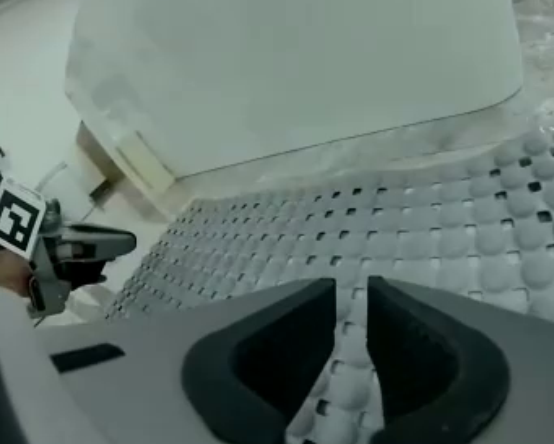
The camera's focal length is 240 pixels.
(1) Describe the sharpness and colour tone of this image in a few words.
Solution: Slightly blurry, with a muted greenish tint
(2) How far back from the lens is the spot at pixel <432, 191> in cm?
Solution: Roughly 18.8cm
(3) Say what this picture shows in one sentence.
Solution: A gripper with two dark fingers is held over a grey, bumpy mat with small holes, with a smooth pale surface behind it and another gripper bearing a black-and-white marker at the left.
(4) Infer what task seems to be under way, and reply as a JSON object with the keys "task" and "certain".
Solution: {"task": "possibly handling or positioning a bumpy grey mat with two grippers", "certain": false}
